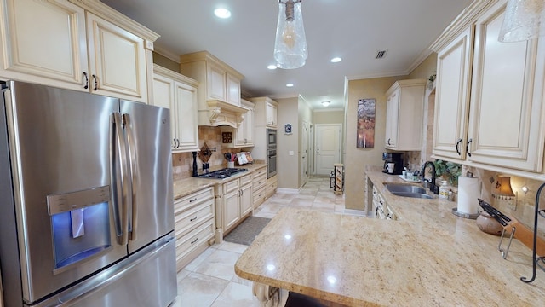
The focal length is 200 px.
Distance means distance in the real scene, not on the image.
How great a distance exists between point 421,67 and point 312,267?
11.1 feet

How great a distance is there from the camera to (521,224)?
1123mm

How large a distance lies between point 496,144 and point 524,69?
350 millimetres

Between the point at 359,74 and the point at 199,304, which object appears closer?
the point at 199,304

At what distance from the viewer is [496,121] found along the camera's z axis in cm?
102

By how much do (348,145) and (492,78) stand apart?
2.97 meters

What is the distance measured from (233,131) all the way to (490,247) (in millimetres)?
3655

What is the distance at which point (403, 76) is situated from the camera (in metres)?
3.59

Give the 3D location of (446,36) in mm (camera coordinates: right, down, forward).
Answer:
(1260, -847, 1455)

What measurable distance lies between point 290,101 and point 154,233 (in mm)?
4527

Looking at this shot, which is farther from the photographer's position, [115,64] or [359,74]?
[359,74]

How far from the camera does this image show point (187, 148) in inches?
107

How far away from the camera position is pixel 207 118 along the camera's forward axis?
298 centimetres

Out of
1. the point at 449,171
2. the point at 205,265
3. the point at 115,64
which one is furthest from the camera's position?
the point at 205,265

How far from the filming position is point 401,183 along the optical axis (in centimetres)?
263

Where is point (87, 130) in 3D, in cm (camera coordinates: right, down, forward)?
(-108, -13, 117)

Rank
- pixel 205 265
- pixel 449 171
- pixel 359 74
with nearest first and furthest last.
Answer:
1. pixel 449 171
2. pixel 205 265
3. pixel 359 74

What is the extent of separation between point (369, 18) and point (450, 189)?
186 cm

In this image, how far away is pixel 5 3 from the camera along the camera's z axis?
102 centimetres

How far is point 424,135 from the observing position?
110 inches

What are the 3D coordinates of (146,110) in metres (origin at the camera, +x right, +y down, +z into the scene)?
(-0.97, -0.33, 1.54)

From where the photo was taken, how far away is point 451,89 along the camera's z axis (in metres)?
1.41
